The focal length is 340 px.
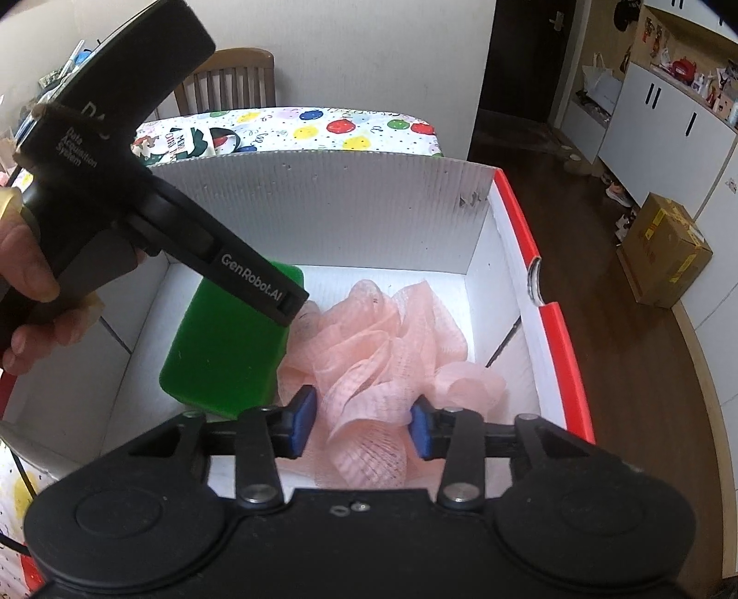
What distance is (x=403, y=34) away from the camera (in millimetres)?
869

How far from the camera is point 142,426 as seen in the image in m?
0.201

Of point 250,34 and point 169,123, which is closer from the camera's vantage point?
point 169,123

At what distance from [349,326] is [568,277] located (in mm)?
1503

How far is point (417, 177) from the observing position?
0.220 metres

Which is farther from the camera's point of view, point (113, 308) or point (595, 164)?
point (595, 164)

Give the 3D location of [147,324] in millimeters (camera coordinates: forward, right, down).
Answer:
(251, -181, 9)

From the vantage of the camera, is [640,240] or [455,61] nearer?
[455,61]

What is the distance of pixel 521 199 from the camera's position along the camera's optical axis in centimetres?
165.6

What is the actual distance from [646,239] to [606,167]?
1.055 metres

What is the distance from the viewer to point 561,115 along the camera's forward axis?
217.6cm

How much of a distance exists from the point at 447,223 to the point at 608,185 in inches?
96.95

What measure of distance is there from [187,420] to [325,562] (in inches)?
2.37

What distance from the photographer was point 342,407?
0.120 meters

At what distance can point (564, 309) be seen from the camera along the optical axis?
1.217m

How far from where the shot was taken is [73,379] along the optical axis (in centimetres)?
16.2

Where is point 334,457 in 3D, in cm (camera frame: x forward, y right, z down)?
(11.7, -1.0, 5.2)

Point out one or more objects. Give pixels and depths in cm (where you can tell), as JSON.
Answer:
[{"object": "brown cardboard carton", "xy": [664, 249]}, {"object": "sponge", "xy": [226, 350], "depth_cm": 20.1}, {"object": "pink mesh pouf", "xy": [383, 360]}]
